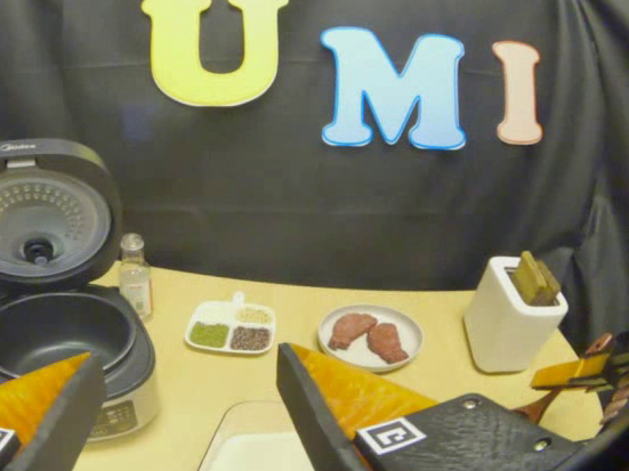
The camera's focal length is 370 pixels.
nearer to lens (the spot at pixel (113, 279) / the spot at pixel (25, 277)): spot at pixel (25, 277)
dist the spot at pixel (394, 79) to the spot at pixel (258, 176) (centimeters): 42.5
the spot at pixel (394, 79) depth value (centimeters): 78.7
point-to-point distance the spot at pixel (160, 121)–the spot at pixel (285, 338) (centimeters): 62.0
depth margin the spot at pixel (258, 176) over the spot at pixel (285, 338) (centimeters): 13.9
